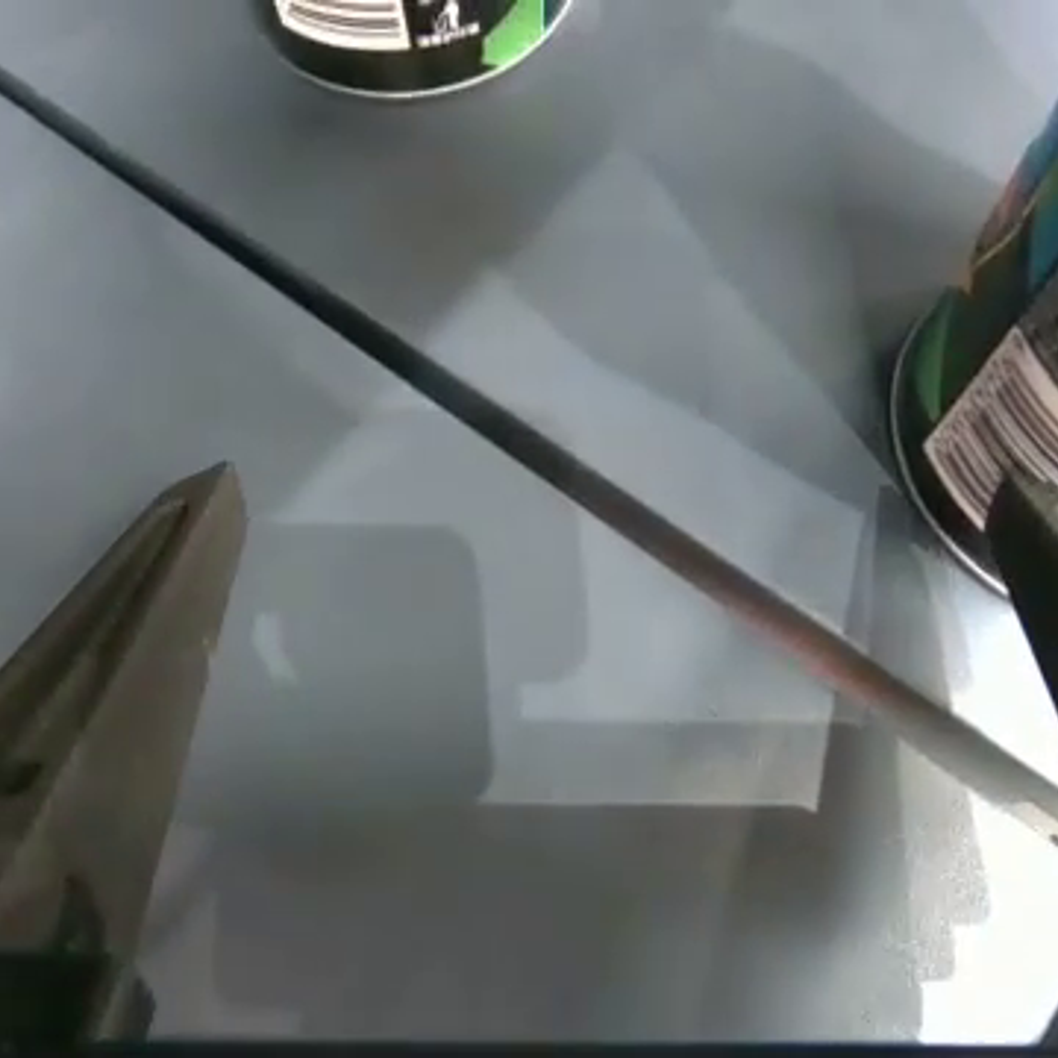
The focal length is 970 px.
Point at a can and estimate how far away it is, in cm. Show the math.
Position in the image: (386, 48)
Opposite edges: (277, 49), (536, 49)
Size in pixels = 536 - 277 = 259 px
Actual size: about 4.9 cm
Distance from the camera = focal length * actual size / size in pixels = 970 * 4.9 / 259 = 18.4 cm
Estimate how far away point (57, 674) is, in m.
0.088
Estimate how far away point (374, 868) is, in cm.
14.3
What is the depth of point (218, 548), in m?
0.119
